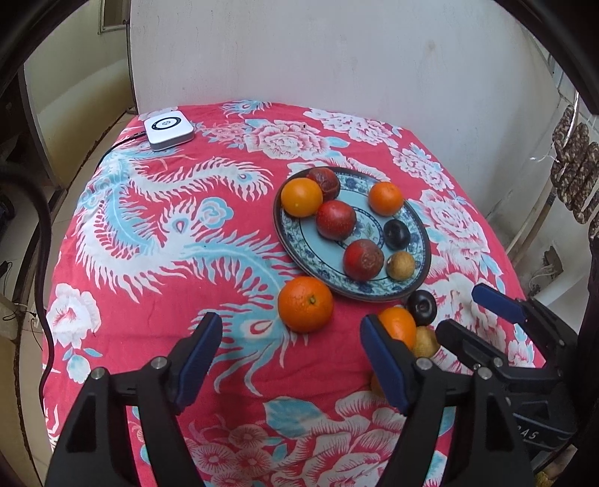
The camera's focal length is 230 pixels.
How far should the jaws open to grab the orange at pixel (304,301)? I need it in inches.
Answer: It measures about 1.3 inches.
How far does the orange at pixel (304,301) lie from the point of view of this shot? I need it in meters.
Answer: Looks like 0.127 meters.
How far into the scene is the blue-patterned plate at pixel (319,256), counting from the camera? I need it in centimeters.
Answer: 17.4 centimeters, roughly.
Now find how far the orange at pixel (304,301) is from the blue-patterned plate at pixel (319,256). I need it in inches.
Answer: Around 2.2 inches, point to point.
